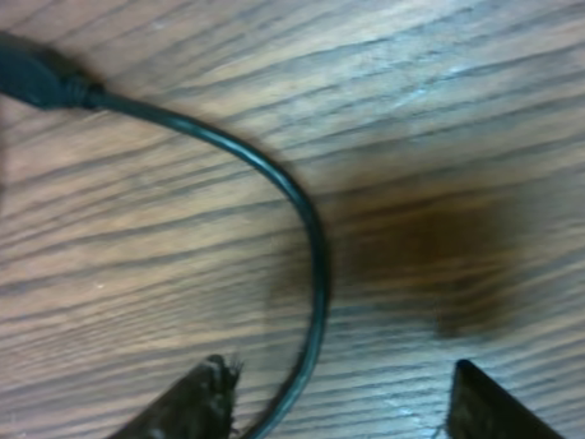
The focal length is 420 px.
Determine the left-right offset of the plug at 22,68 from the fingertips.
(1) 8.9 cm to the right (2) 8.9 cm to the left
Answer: (2)
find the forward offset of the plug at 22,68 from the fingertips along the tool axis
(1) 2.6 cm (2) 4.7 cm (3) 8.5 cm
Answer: (2)
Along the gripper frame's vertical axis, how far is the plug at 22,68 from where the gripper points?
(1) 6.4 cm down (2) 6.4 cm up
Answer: (2)
